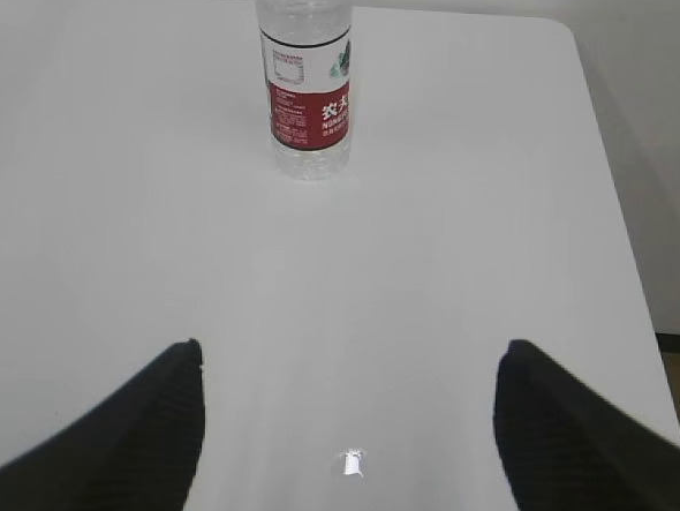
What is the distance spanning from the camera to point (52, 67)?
0.538 m

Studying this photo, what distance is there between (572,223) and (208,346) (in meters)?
0.286

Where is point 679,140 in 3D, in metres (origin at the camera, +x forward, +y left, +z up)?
(0.705, -0.426, 0.145)

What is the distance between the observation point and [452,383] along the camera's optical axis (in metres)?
0.352

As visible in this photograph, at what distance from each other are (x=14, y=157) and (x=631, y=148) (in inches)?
27.40

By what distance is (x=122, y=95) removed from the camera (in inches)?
20.35

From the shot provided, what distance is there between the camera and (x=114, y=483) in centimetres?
7.8

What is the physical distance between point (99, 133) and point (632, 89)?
1.915 ft

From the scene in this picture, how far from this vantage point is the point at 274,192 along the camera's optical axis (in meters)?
0.450

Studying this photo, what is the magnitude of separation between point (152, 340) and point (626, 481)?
334 mm

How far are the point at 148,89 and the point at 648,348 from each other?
0.460m

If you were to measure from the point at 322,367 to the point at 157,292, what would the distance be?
12.6 centimetres

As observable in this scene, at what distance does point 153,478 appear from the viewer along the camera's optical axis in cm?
8.9

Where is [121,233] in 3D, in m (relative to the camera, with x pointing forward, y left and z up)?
(0.420, 0.160, 0.016)

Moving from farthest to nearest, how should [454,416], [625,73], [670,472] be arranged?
1. [625,73]
2. [454,416]
3. [670,472]

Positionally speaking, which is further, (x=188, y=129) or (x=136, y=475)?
(x=188, y=129)

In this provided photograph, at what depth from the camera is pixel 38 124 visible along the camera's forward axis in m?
0.490

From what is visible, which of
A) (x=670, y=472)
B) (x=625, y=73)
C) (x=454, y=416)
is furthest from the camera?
(x=625, y=73)

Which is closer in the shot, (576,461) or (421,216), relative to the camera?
(576,461)

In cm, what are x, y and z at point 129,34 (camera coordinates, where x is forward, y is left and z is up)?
(57.3, 21.1, 22.3)

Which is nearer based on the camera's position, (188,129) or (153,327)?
(153,327)

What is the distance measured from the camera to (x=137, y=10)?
1.963 ft

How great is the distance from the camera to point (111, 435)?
0.080 m
